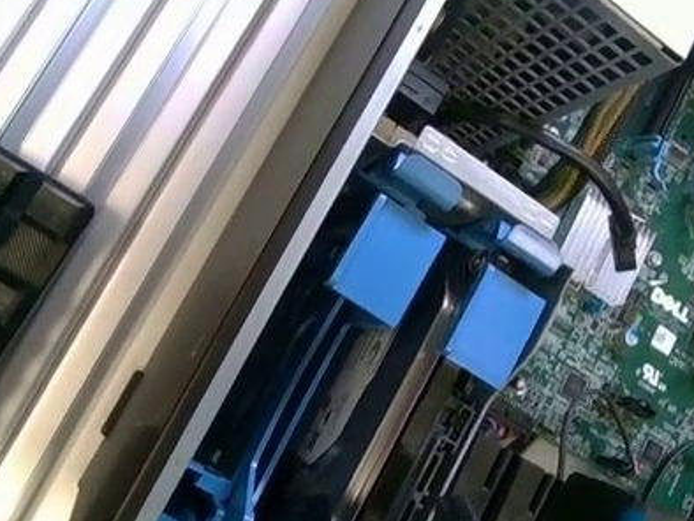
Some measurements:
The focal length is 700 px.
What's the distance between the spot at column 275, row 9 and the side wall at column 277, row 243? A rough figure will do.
21 centimetres.
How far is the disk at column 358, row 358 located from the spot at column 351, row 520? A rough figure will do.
5 centimetres.
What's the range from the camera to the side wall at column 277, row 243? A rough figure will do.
14 centimetres.
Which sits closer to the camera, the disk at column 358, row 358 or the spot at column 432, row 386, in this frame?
The spot at column 432, row 386.
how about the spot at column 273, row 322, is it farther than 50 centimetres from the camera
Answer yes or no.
No.
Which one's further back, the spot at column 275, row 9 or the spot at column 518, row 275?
The spot at column 275, row 9.
